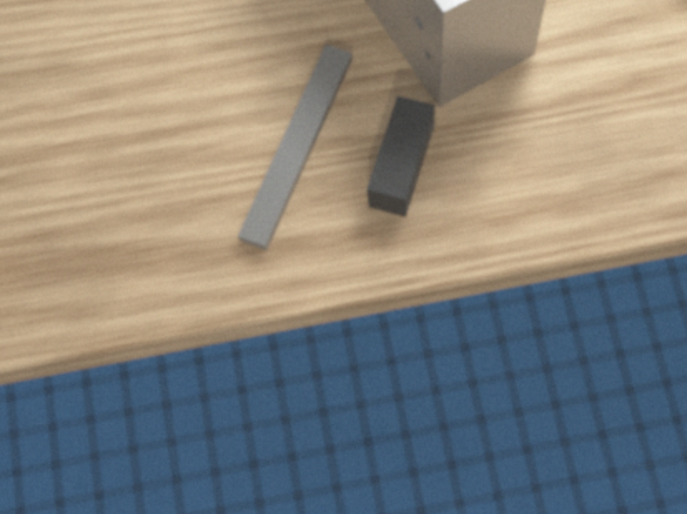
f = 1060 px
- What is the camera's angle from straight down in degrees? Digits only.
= 20
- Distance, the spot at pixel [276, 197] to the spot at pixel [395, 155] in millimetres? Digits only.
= 82
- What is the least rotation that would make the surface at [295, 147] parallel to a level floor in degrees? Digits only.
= 0
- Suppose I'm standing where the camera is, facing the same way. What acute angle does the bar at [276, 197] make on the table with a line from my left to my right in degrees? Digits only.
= 68
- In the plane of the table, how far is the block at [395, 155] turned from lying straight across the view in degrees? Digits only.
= 73
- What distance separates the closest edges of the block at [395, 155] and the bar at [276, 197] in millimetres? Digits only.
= 45
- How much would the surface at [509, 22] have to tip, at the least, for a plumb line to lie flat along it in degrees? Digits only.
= 0
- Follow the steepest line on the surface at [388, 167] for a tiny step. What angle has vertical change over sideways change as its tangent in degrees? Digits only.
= 0
